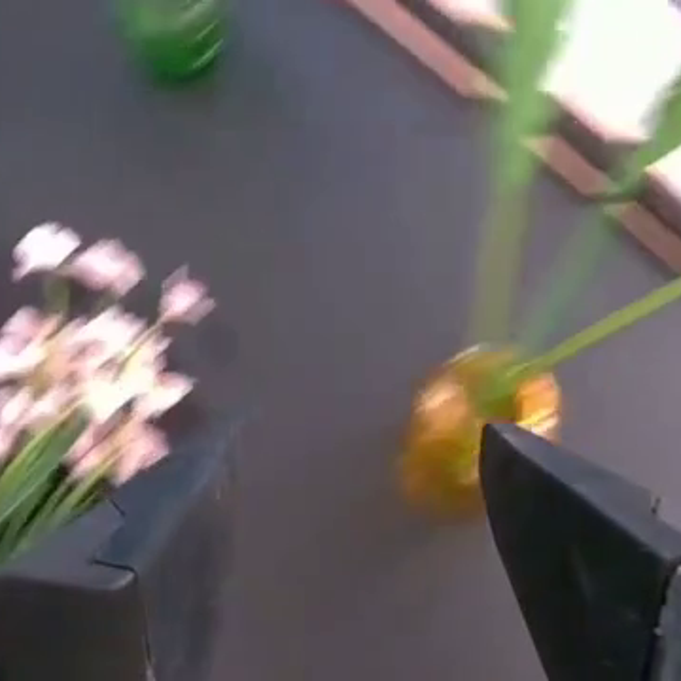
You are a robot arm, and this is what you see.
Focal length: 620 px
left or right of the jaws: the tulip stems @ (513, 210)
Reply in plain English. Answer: Right, I think.
